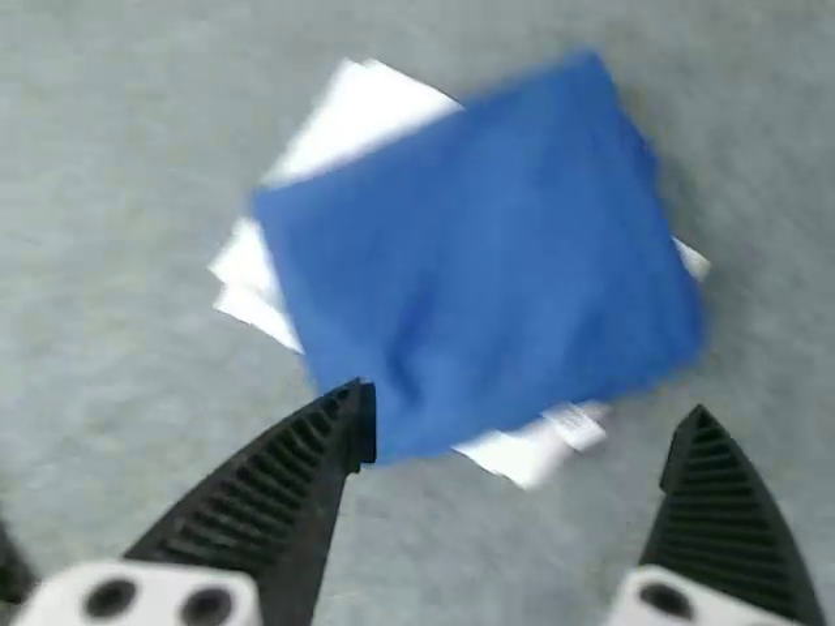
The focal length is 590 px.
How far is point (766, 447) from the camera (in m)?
0.27
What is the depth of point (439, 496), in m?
0.29
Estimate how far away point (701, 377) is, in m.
0.27
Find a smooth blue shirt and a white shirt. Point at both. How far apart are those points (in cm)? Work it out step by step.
Smooth blue shirt: pixel (483, 249), depth: about 25.4 cm
White shirt: pixel (328, 110), depth: about 28.9 cm
Difference in the image plane: about 10.1 cm
Depth difference = 28.9 - 25.4 = 3.5 cm
Straight-line distance = sqrt(difference in the image plane^2 + depth difference^2) = sqrt(10.1^2 + 3.5^2) = 10.7 cm
